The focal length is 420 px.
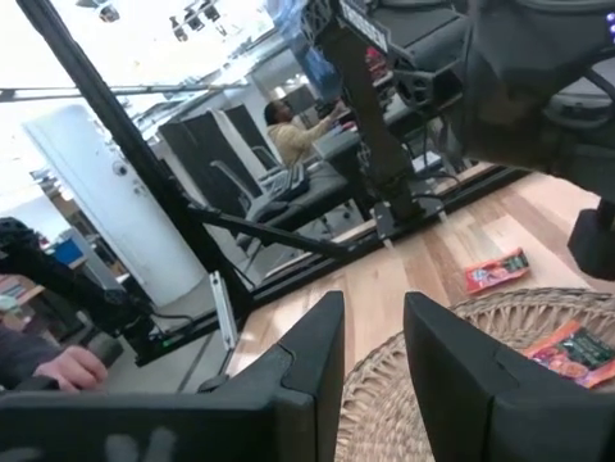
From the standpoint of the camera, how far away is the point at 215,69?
456.1cm

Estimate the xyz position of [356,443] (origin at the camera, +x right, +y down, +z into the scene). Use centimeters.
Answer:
(4.6, 19.8, 38.4)

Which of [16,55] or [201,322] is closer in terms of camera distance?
[201,322]

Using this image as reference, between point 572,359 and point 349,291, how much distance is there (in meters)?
0.406

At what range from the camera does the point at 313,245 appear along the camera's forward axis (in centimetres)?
77.4

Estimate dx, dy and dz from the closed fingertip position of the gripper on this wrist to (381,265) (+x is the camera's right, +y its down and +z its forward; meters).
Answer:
(0.107, 0.038, 0.591)

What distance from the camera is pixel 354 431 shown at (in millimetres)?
400

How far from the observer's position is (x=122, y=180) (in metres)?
4.122

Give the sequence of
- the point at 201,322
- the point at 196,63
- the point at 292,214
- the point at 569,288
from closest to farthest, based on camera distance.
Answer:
the point at 569,288
the point at 201,322
the point at 292,214
the point at 196,63

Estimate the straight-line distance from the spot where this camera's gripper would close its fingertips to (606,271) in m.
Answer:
0.273

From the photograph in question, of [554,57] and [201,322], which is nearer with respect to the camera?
[554,57]

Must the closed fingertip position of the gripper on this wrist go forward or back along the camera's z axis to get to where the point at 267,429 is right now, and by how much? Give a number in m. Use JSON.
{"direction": "back", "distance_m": 0.072}

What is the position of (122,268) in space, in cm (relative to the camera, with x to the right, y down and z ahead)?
(-187.5, 38.5, 435.5)

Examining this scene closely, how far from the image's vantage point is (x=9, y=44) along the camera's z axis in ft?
12.293

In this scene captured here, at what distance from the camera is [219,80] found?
182.04 inches

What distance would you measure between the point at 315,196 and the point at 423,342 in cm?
106.9

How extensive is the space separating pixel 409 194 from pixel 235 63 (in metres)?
4.358

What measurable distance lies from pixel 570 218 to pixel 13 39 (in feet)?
15.146

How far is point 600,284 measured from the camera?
0.385 meters

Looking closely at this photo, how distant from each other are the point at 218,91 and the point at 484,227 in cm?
451.5

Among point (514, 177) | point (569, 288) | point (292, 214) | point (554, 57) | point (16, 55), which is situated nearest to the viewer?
point (554, 57)

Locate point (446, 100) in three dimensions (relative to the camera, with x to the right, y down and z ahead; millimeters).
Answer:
(103, -96, 301)

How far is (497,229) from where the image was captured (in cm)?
58.7

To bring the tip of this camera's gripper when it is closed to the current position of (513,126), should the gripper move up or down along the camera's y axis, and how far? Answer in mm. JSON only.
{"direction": "up", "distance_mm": 89}

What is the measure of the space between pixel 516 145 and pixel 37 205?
499.0cm

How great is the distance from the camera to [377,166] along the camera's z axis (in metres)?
0.690
